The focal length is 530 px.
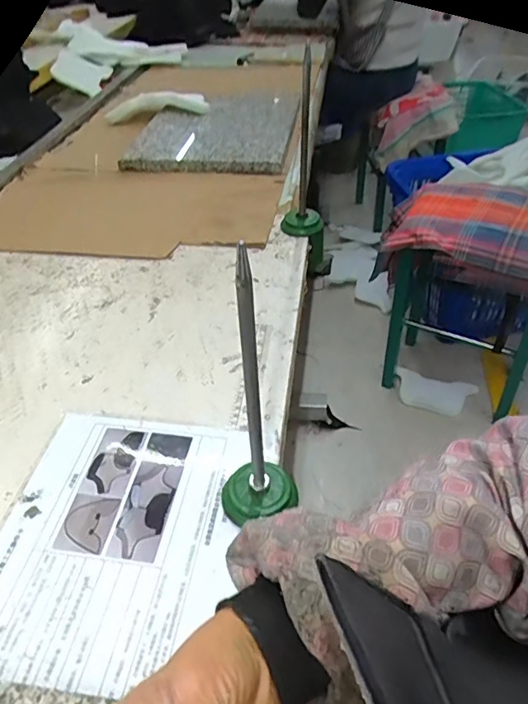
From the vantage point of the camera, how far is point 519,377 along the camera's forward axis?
4.793 ft

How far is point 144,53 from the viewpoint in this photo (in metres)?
1.487

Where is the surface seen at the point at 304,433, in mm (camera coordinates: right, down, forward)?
(108, 214, 1384)

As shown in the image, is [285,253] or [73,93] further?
[73,93]

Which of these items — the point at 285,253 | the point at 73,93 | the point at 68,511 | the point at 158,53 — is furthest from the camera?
the point at 158,53

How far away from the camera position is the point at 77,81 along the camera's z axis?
4.537 ft

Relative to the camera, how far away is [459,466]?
32.2cm

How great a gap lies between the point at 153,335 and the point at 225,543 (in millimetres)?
272

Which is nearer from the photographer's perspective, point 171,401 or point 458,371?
point 171,401

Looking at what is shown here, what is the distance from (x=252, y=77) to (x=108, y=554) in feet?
4.697

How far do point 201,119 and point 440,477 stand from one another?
37.69 inches

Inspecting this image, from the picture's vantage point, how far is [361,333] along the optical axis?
1571 millimetres

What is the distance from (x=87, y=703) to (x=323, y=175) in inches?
80.14

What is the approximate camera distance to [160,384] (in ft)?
1.788

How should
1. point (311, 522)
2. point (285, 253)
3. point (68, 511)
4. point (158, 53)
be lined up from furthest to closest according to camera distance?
point (158, 53) > point (285, 253) > point (68, 511) > point (311, 522)

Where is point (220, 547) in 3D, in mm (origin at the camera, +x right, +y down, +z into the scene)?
(-34, 152, 408)

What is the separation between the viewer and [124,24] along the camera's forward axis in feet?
5.672

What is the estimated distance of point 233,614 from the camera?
264 mm

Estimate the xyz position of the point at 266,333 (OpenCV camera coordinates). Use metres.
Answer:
(0.003, -0.021, 0.597)

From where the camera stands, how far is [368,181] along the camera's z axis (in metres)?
2.246

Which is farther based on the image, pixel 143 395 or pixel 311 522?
pixel 143 395

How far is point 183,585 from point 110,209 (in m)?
0.619

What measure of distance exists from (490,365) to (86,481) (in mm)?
1365
